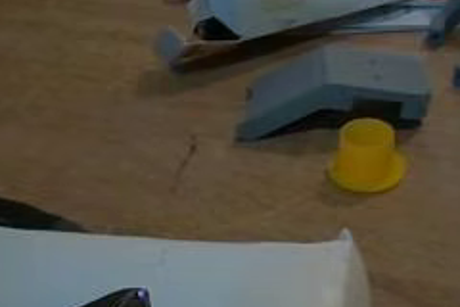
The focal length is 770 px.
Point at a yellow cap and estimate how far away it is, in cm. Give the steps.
Position in the image: (367, 165)
Edges: (359, 191), (381, 121)
Span in the image = √((381 − 359)² + (191 − 121)²) = 73 px
Physical span ≈ 2.8 cm
Depth = focal length × physical span / span in the image = 770 × 2.8 / 73 = 29.5 cm
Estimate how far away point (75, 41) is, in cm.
41.0
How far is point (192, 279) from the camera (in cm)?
15.8
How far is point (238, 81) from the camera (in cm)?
36.5
